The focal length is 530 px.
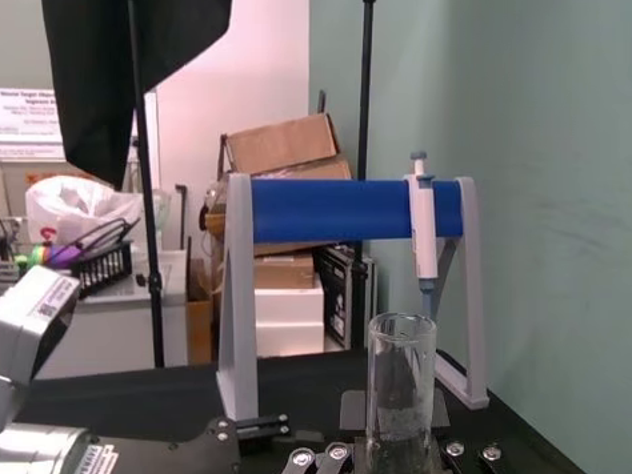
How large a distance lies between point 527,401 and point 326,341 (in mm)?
874

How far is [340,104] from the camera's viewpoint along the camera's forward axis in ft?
7.127

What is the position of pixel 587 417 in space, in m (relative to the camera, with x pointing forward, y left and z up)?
(0.877, -0.470, -0.314)

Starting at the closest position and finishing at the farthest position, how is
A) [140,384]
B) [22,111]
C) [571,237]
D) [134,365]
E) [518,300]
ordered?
[140,384] < [571,237] < [518,300] < [134,365] < [22,111]

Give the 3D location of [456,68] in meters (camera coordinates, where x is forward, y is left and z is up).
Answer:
(1.233, -0.340, 0.408)

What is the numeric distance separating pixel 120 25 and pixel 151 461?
0.970 m

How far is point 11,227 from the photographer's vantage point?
1451mm

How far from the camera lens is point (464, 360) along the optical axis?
4.049 feet

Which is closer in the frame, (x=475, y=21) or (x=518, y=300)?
(x=518, y=300)

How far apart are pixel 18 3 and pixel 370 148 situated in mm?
1825

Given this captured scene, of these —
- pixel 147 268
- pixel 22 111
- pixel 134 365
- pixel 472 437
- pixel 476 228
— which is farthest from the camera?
pixel 22 111

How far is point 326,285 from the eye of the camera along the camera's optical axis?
6.184 feet

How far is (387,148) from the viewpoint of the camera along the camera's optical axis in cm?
166.7

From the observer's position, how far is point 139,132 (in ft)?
3.603

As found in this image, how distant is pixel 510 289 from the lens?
42.25 inches

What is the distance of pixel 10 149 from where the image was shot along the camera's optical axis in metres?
2.543

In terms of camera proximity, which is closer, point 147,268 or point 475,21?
point 475,21

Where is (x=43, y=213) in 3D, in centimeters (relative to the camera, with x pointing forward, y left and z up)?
(134.6, 66.8, 5.9)

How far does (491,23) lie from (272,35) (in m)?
1.693

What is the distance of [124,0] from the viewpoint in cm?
106.8

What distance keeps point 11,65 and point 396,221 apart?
2522 millimetres

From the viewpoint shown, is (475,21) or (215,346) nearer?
(475,21)

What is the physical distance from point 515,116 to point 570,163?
0.186m
